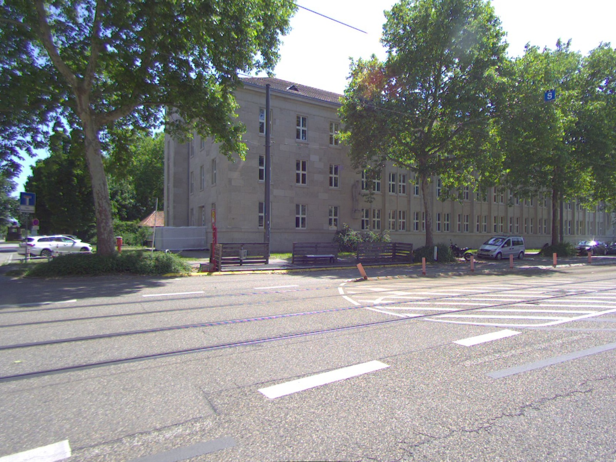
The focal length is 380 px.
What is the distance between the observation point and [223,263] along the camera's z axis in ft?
60.3

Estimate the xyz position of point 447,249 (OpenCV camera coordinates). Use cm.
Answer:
(942, 121, 2541)

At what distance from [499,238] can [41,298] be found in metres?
28.4

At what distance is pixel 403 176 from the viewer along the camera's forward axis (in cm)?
3784

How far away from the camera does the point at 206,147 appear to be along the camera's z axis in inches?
1275

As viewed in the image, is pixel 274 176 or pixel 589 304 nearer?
pixel 589 304

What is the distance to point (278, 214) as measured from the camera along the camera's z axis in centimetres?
3023

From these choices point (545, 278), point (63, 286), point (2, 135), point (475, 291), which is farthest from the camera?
point (2, 135)

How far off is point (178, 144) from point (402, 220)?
77.3 ft

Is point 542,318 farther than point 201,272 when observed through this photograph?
No

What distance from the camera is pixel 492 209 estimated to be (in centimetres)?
4516

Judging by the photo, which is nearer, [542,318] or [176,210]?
[542,318]

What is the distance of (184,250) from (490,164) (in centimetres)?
2333

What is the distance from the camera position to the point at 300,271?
1619 cm

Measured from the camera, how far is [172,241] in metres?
31.3

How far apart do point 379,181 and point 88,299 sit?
100 ft

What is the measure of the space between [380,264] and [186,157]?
2560 cm

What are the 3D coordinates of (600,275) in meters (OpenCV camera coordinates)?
(10.87, 1.59, 13.84)

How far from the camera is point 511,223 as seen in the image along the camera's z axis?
155 ft

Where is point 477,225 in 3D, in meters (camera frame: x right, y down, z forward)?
(19.80, -0.66, 43.75)

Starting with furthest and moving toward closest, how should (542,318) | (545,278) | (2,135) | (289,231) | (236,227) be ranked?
(289,231) > (236,227) > (2,135) > (545,278) > (542,318)

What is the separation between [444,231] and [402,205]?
21.1ft

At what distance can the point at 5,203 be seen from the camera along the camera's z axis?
71.6 meters
